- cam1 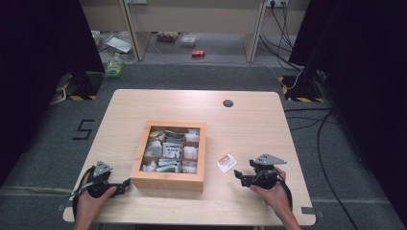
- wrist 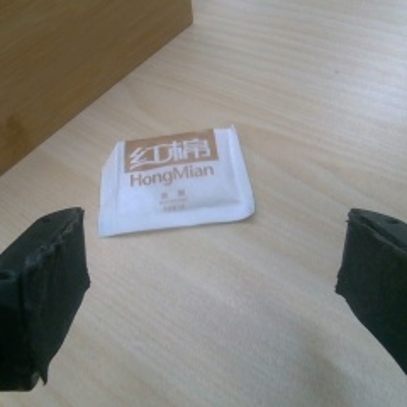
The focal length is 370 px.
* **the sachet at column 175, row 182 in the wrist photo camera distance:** 16.4 centimeters
